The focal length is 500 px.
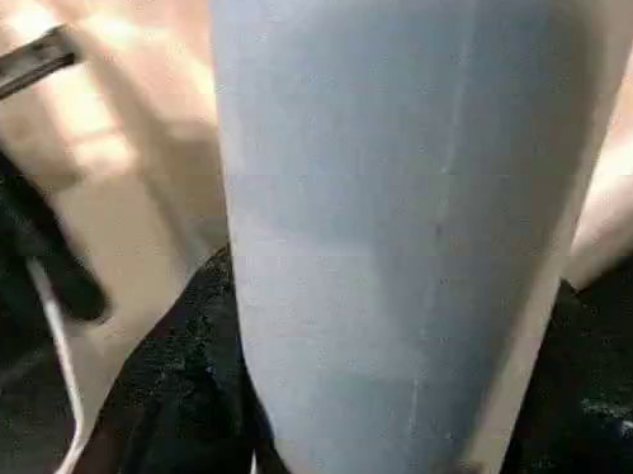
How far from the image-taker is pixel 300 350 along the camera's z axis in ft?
0.20

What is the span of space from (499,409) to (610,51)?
4.5 cm

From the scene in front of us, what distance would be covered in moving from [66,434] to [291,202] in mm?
182

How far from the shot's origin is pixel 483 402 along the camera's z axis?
0.207 ft

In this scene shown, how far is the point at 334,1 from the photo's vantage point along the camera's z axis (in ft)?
0.14

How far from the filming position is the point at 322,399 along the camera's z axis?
63mm

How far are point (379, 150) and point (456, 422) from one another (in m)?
0.04

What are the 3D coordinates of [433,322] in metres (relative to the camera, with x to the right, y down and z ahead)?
(0.013, 0.009, 0.055)

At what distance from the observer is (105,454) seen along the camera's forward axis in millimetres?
58

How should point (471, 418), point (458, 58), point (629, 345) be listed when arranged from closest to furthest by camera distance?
point (458, 58) → point (471, 418) → point (629, 345)

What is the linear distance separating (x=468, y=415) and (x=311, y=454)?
22 millimetres

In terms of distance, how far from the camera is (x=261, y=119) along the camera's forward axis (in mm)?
51

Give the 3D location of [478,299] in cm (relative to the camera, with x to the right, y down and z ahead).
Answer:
(1.8, 0.7, 5.4)

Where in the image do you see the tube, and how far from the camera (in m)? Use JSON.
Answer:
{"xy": [429, 164], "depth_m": 0.046}

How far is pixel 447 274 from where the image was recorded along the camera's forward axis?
0.170 ft

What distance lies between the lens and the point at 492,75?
43mm

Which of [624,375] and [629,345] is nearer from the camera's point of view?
[624,375]
